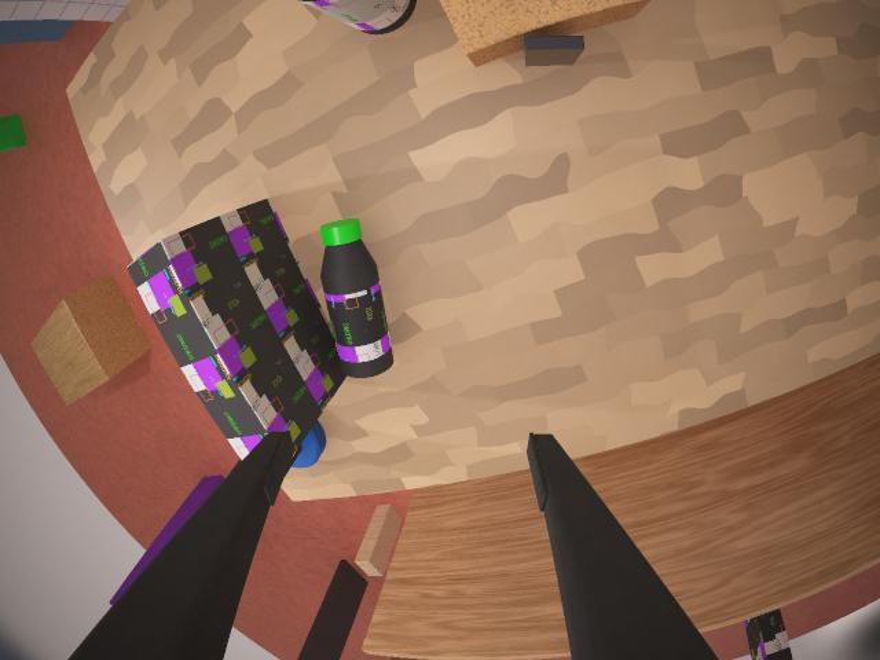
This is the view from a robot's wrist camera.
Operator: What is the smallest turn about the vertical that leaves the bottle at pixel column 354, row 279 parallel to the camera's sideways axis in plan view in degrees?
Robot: ~84°
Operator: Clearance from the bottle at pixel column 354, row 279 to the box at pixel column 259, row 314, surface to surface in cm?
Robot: ~0.9 centimetres
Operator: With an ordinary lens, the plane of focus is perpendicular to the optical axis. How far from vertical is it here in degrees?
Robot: ~61°
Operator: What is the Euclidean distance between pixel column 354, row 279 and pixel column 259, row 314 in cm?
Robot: ~7.4 centimetres
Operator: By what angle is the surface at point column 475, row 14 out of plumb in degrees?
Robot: ~90°
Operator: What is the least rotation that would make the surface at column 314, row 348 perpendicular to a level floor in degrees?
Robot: ~0°
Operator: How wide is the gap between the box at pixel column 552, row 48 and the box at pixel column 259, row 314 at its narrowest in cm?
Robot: ~22.6 centimetres
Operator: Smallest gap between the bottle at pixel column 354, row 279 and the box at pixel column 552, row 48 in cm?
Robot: ~16.1 centimetres
